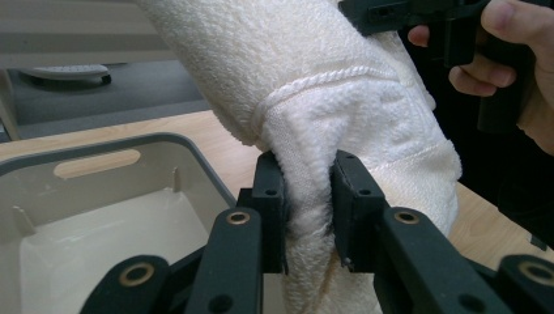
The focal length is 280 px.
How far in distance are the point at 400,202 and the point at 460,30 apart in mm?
139

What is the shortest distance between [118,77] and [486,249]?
204.4 cm

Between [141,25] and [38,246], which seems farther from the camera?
[141,25]

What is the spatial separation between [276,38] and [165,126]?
0.459m

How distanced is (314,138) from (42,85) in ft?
6.716

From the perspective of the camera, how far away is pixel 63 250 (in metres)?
0.294

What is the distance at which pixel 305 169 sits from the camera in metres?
0.091

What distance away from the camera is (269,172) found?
9.0 centimetres

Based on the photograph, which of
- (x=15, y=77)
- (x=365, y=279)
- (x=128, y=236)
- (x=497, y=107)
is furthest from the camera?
(x=15, y=77)

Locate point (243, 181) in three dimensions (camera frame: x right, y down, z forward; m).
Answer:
(-0.051, 0.036, 0.432)

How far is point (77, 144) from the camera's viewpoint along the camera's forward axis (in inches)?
16.87

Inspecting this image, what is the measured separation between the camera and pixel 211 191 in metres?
0.311

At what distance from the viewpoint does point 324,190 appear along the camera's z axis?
92mm

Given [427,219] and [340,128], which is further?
[340,128]

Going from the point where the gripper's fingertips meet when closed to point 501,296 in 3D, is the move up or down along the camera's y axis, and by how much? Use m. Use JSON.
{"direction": "down", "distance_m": 0.021}

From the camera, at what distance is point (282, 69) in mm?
94

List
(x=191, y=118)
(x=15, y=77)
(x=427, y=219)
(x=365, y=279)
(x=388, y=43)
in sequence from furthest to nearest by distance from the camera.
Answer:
1. (x=15, y=77)
2. (x=191, y=118)
3. (x=388, y=43)
4. (x=365, y=279)
5. (x=427, y=219)

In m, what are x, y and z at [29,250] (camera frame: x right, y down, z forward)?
(-0.252, 0.095, 0.287)

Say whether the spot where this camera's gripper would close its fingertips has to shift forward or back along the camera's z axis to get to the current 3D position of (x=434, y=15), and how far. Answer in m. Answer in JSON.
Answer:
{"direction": "forward", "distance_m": 0.055}

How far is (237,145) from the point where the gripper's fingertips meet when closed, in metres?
0.397

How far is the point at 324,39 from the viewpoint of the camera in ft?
0.341

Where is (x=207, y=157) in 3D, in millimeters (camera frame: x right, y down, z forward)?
(-114, 1, 461)

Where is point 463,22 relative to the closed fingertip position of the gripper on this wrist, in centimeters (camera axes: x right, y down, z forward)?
(10.8, -9.2, 6.5)

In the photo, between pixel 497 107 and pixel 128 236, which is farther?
pixel 128 236

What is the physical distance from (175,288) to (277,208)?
0.031m

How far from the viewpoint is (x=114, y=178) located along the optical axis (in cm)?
33.5

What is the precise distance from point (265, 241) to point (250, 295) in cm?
3.0
